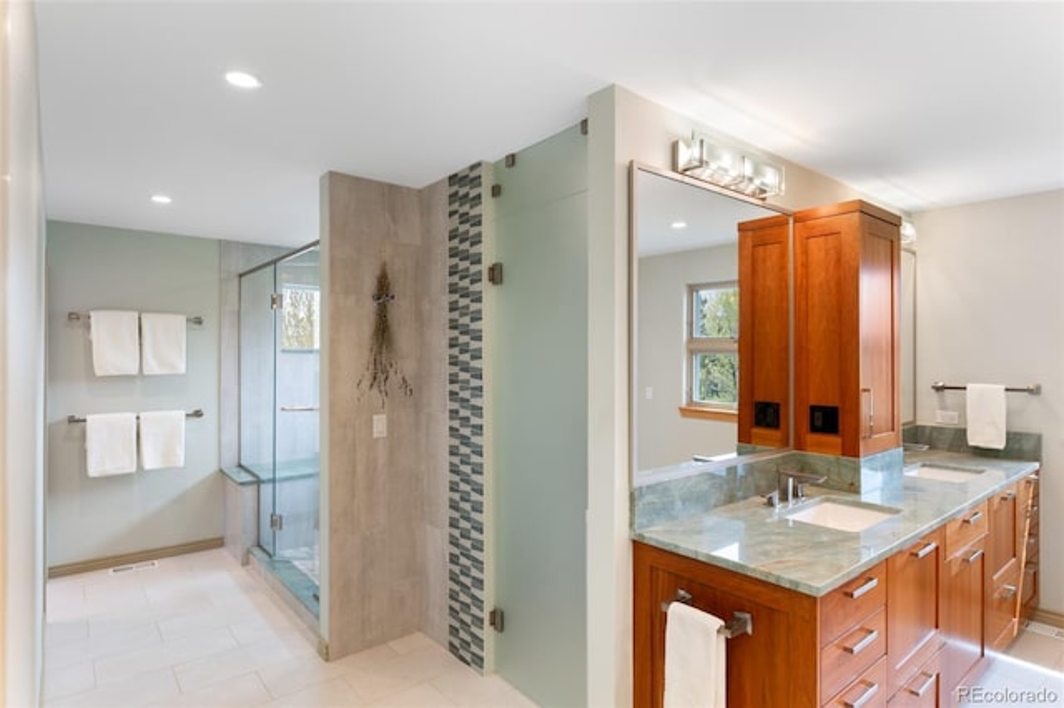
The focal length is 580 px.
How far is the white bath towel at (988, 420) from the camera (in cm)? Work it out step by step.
Edge pixels: (986, 383), (986, 449)
True size ~ 37.6 cm
Size in the image = 449 - 383 = 66 px
Distance from the camera = focal length * true size / size in the image = 580 * 37.6 / 66 = 330.4 cm
